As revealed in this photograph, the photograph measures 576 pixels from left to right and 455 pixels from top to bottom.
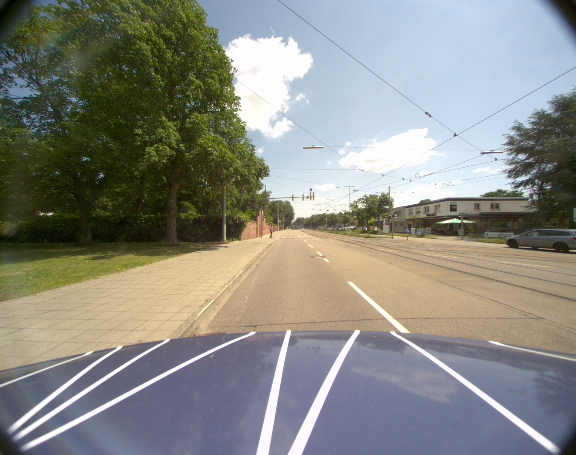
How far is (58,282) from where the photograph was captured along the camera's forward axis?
17.9 ft

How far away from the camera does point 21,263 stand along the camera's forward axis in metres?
7.68

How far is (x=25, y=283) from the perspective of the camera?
208 inches

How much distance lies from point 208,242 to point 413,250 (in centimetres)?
1541

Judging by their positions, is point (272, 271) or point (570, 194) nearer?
point (272, 271)

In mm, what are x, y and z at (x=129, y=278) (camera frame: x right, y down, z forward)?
(-4760, 1443, 6012)

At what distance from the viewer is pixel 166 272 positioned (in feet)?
22.2

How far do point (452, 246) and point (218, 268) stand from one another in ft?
52.8

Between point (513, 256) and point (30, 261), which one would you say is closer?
point (30, 261)

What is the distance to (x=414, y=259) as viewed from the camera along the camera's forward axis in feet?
30.7

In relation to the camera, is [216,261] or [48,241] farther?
[48,241]

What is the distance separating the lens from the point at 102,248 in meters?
13.0

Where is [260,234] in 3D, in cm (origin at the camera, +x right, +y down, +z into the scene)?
(-415, 73, 2917)

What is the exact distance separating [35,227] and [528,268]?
31462mm

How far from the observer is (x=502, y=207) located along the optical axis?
36775 millimetres

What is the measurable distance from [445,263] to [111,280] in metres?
11.9

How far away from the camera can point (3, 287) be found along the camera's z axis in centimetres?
488

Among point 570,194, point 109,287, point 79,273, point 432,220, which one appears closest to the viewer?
point 109,287

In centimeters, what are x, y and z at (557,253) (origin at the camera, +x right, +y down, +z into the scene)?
(1470, 131, 1106)

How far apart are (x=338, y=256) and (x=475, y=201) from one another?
137ft

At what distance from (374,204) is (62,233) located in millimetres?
54433

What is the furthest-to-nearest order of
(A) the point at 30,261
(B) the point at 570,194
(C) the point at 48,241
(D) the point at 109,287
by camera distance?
(B) the point at 570,194 → (C) the point at 48,241 → (A) the point at 30,261 → (D) the point at 109,287

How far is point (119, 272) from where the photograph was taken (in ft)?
21.7
